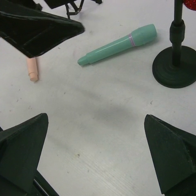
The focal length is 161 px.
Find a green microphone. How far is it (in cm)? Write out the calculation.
Pixel: (118, 43)
Edge pixels: (79, 59), (156, 31)
Size in pixels = √((156 - 79)² + (59 - 31)²) = 82 px
Real size ≈ 22.6 cm
Distance from the camera = focal length · real size / size in pixels = 161 · 22.6 / 82 = 44.4 cm
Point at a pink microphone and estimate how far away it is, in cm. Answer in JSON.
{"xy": [32, 68], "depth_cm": 55.5}
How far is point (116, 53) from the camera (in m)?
0.454
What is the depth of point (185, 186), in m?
0.081
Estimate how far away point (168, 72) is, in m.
0.375
